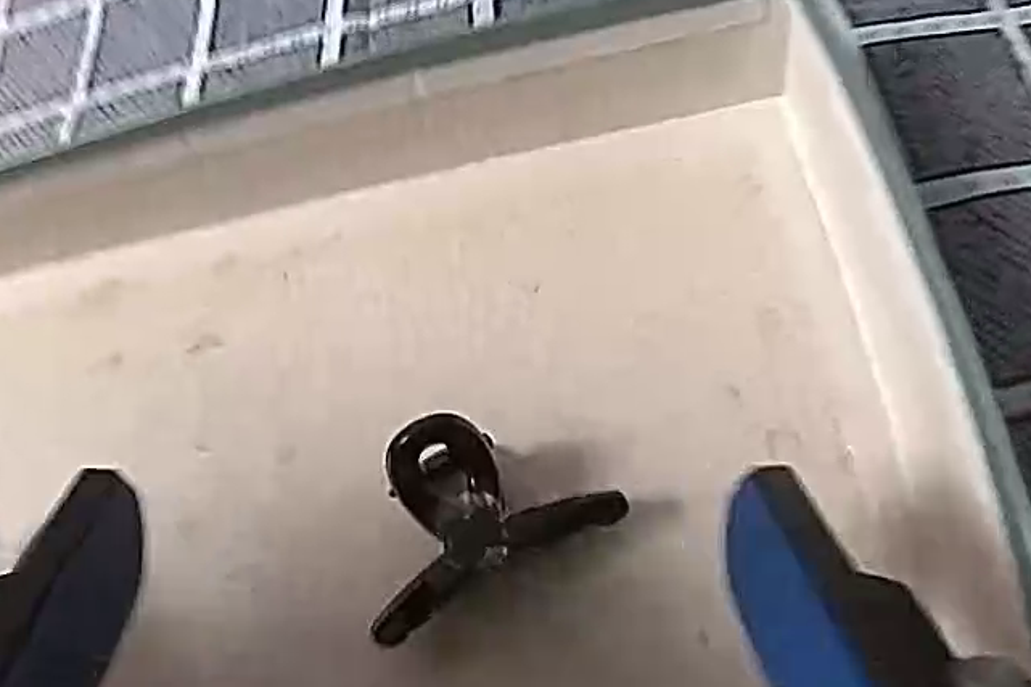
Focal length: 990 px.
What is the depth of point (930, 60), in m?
0.190
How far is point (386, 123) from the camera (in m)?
0.194
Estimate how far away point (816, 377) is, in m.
0.159
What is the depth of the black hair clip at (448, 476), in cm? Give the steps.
Actual size ≈ 2.6 cm
Endpoints: (417, 420), (499, 568)
Apparent size = sqrt((499 - 417)^2 + (568 - 420)^2) = 169 px
Distance from the camera = focal length * actual size / apparent size = 990 * 2.6 / 169 = 15.2 cm
